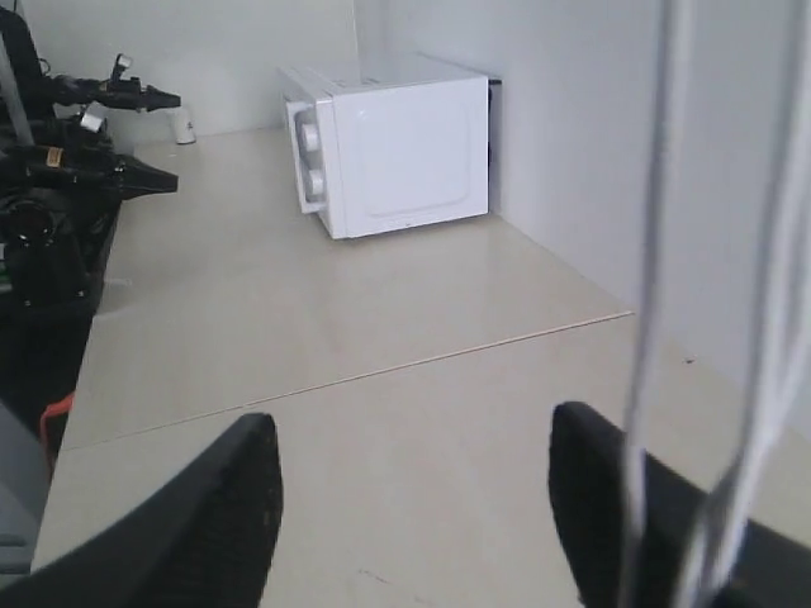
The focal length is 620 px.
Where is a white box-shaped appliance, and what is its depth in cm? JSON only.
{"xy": [387, 129], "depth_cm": 105.8}
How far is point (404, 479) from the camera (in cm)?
60.1
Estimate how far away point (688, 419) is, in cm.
64.9
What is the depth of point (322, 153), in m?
1.051
